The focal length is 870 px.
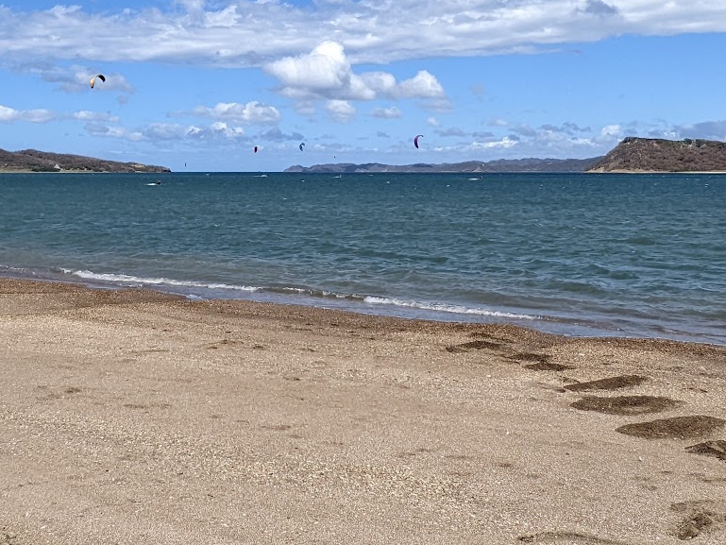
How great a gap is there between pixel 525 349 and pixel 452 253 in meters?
17.2

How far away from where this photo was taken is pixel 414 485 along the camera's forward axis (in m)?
7.38

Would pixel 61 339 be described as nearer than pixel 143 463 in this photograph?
No

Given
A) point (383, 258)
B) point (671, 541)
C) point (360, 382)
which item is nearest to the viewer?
point (671, 541)

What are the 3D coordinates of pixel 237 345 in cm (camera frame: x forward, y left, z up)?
(1368, 198, -111)

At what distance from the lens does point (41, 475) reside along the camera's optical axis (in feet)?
23.4

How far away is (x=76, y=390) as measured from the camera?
10159 mm

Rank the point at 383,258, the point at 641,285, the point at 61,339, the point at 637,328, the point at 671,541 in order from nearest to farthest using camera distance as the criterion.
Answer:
the point at 671,541 → the point at 61,339 → the point at 637,328 → the point at 641,285 → the point at 383,258

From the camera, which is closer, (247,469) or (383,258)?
(247,469)

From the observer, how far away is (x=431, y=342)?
14832 mm

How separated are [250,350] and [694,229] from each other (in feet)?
120

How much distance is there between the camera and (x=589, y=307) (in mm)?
20267

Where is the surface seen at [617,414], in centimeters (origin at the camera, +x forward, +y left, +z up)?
(1022, -278, -153)

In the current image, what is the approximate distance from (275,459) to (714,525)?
3474 mm

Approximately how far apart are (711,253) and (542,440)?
25.7 metres

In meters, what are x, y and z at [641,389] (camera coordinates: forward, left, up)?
(11.47, -3.42, -1.41)

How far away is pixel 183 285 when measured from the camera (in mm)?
22612

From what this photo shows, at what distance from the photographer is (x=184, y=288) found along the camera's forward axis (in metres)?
22.0

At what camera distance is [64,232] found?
134 feet

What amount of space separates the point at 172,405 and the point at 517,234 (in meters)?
32.3

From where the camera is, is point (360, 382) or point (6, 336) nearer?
point (360, 382)

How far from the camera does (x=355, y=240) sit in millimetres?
37079

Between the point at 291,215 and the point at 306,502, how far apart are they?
168 feet
